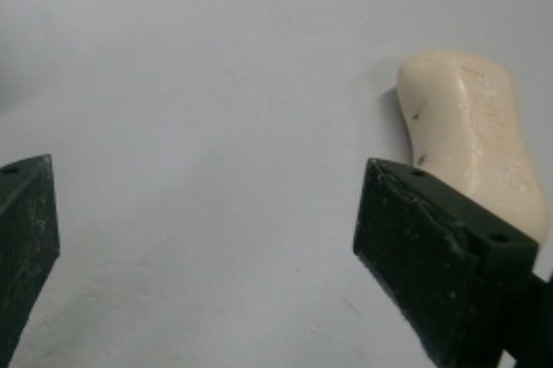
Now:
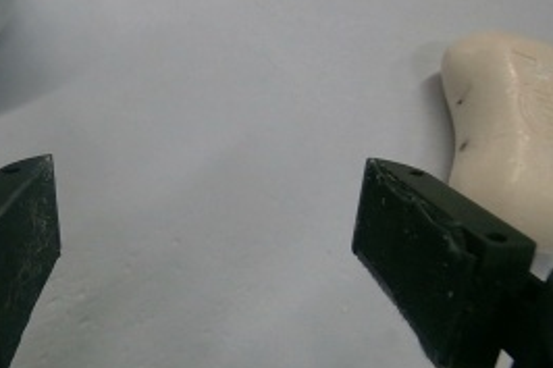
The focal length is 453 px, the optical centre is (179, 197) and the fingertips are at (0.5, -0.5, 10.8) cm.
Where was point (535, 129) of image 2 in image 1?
[486, 143]
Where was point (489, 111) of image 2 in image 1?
[444, 125]
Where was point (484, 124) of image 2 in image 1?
[439, 139]
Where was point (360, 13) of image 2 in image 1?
[316, 30]
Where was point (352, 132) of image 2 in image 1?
[315, 146]
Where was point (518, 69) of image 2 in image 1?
[468, 85]
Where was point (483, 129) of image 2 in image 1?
[439, 144]
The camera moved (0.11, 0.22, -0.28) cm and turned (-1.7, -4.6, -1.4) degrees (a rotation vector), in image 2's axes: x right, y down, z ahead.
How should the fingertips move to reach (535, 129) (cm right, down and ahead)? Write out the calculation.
Same point in image 1: (486, 143)
Lens distortion: small
Without the rotation = (486, 143) rotated by (1.7, 4.6, 1.4) degrees = (545, 134)
Shift in x = 545 - 535 = 10 px
Pixels from centre = 545 - 179 = 366 px
Depth = (focal length * move right - pixels from centre * move ahead) / shift = (453 * 0.11 - 366 * (-0.28)) / 10 = (49.83 - (-102.48)) / 10 = 152.31 / 10 = 15.2 cm
Right of the camera ≈ 12.1 cm
Down from the camera ≈ -2.3 cm
Offset = (right, down, depth) - fingertips = (12.1, -2.3, 15.2) - (0.5, -0.5, 10.8) = (11.6, -1.8, 4.4) cm
Between the fingers? no
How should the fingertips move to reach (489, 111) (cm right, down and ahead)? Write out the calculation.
Same point in image 1: (444, 125)
Lens distortion: small, but there's too little parallax to triangulate reliably
Depth by eye ≈ 16.9 cm
Right of the camera ≈ 11.7 cm
Down from the camera ≈ -3.3 cm
Offset = (right, down, depth) - fingertips = (11.7, -3.3, 16.9) - (0.5, -0.5, 10.8) = (11.2, -2.8, 6.1) cm
Between the fingers? no
